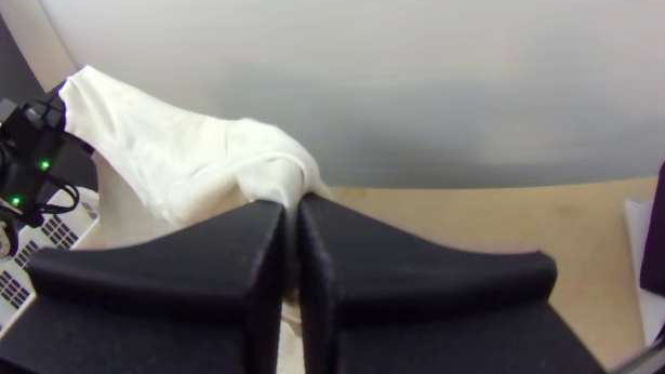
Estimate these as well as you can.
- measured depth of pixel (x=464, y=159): 60.3 centimetres.
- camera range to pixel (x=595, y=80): 40.8 centimetres.
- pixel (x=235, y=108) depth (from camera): 74.8 centimetres.
